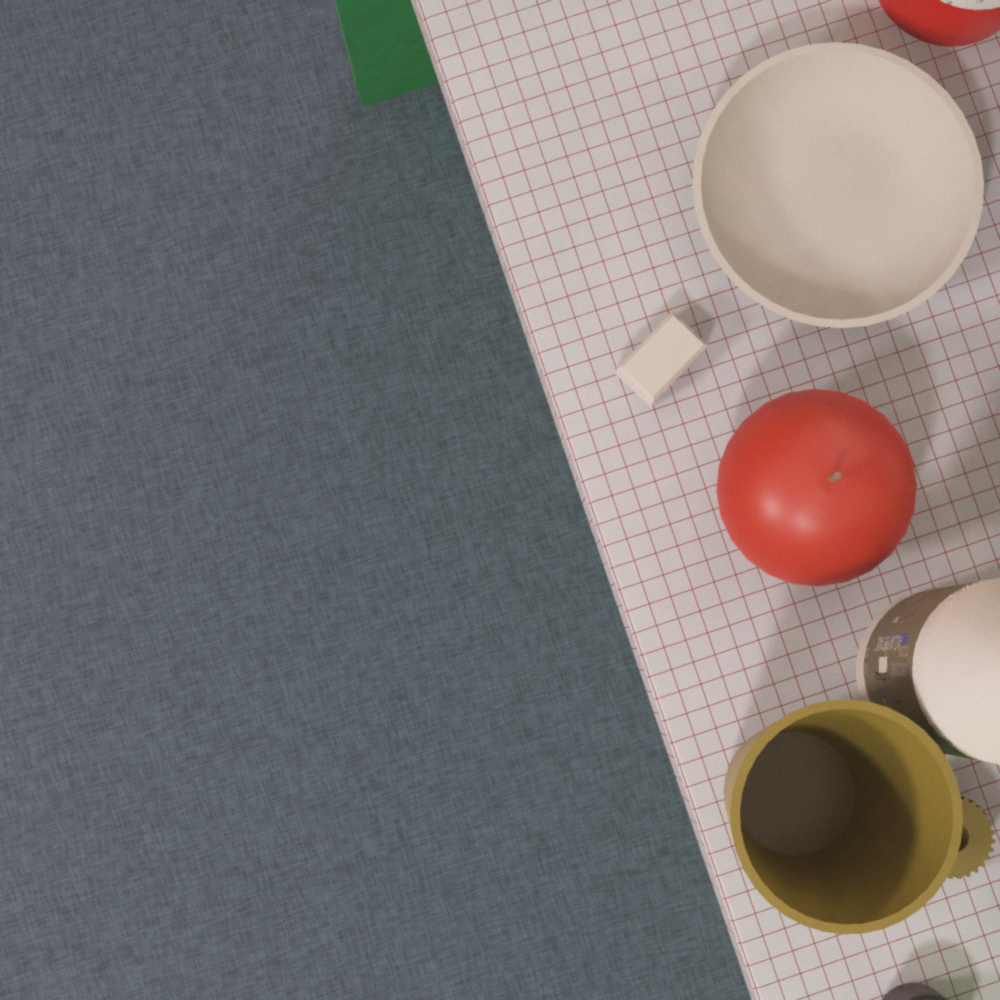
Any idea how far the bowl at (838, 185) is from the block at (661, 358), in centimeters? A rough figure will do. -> 10 cm
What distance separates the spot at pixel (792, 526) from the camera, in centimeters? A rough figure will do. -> 62 cm
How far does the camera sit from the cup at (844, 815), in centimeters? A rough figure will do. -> 67 cm
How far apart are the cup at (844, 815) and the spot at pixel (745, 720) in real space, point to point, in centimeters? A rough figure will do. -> 5 cm
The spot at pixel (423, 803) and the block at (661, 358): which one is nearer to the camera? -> the block at (661, 358)
